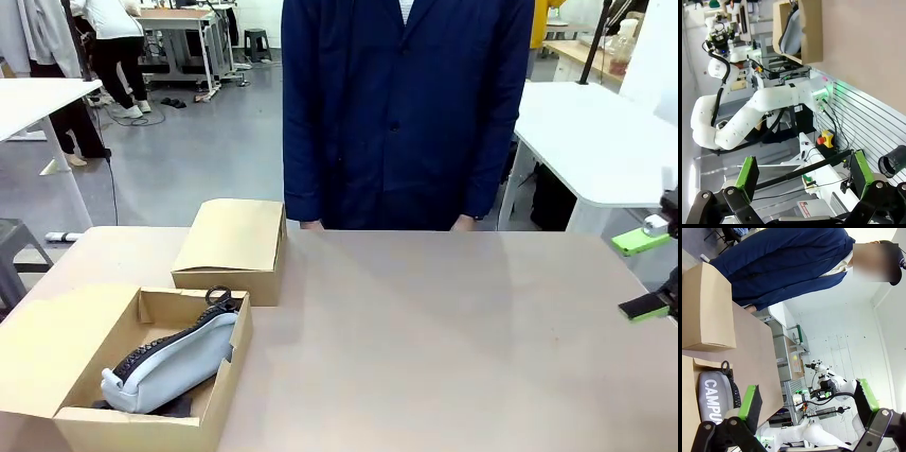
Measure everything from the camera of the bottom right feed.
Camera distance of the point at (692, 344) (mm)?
The point at (692, 344) sits about 375 millimetres away.
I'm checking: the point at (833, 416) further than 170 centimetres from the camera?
Yes.
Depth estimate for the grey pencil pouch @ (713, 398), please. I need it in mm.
Maybe 396 millimetres.
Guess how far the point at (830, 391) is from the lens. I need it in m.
Depth: 0.915 metres.
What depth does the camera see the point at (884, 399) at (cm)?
Roughly 290.3 centimetres.
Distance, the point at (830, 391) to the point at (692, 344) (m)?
Close to 0.767 metres.
